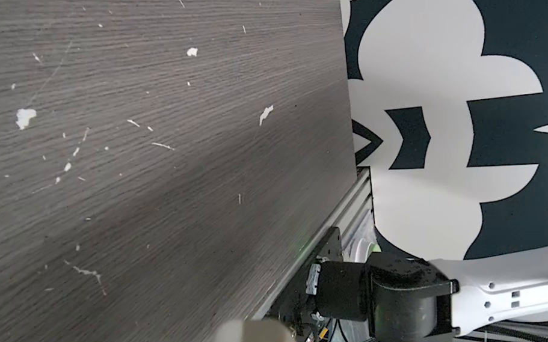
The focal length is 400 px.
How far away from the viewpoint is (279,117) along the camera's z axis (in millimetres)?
422

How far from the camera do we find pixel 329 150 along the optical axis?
1.825 feet

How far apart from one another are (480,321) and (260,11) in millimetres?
348

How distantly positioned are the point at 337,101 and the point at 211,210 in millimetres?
339

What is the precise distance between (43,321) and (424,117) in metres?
0.616

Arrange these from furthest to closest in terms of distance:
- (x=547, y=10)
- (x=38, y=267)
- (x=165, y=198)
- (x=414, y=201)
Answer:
(x=414, y=201) → (x=547, y=10) → (x=165, y=198) → (x=38, y=267)

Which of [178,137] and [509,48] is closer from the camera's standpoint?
[178,137]

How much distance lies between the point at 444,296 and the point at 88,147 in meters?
0.329

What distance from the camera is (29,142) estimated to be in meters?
0.187

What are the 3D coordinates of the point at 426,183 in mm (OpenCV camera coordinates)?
(260, 23, 693)

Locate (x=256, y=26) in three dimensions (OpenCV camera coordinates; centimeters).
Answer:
(-1.6, -12.1, 38.8)

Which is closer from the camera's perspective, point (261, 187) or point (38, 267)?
point (38, 267)

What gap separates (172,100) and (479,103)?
0.520 metres

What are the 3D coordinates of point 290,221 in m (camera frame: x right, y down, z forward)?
(0.018, 0.053, 0.438)

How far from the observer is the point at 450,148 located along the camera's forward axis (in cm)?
66.4

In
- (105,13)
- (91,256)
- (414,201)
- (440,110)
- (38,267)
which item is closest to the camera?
(38,267)

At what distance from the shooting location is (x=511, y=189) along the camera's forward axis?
2.103 feet

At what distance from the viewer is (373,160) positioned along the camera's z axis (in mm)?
722

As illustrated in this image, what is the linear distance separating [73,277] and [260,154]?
0.708 ft

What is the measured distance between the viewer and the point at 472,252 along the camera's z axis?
69.1 cm

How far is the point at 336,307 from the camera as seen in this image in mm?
435

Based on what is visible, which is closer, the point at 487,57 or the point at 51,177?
the point at 51,177

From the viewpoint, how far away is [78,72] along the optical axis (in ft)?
0.702
